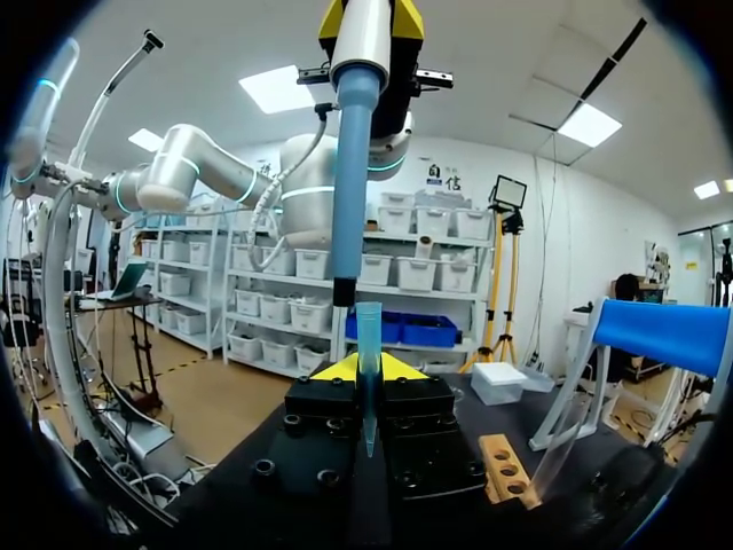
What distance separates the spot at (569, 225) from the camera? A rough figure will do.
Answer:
2.1 metres
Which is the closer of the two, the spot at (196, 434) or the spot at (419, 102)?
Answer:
The spot at (196, 434)
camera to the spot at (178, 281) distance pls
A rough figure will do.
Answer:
2.3 metres
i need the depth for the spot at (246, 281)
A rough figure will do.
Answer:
2.5 metres
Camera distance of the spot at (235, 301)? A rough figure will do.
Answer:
2.3 metres
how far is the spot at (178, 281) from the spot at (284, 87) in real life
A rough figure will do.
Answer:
2.5 metres
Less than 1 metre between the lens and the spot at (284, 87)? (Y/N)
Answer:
N
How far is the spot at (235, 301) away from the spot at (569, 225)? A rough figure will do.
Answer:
3.9 metres
